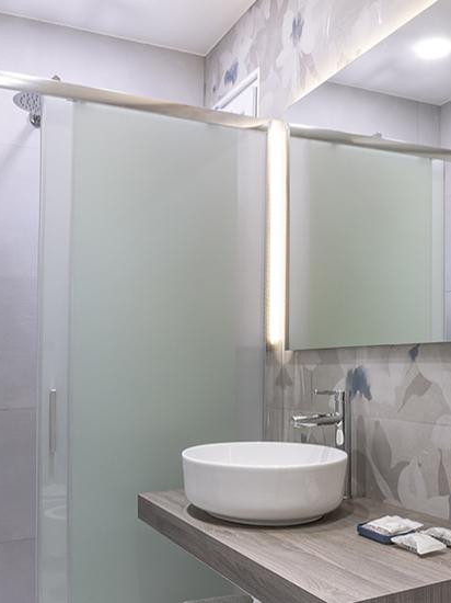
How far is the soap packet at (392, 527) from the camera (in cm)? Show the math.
Opposite edges: (364, 524), (421, 528)
Physical size: about 11.1 cm
Apparent size = sqrt((421 - 364)^2 + (528 - 524)^2) = 57 px
Focal length: about 770 px
Distance = focal length * physical size / apparent size = 770 * 11.1 / 57 = 149.9 cm
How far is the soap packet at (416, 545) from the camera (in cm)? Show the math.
Opposite edges: (391, 539), (447, 549)
Physical size: about 10.1 cm
Apparent size = sqrt((447 - 391)^2 + (549 - 539)^2) = 57 px
Distance = focal length * physical size / apparent size = 770 * 10.1 / 57 = 136.4 cm
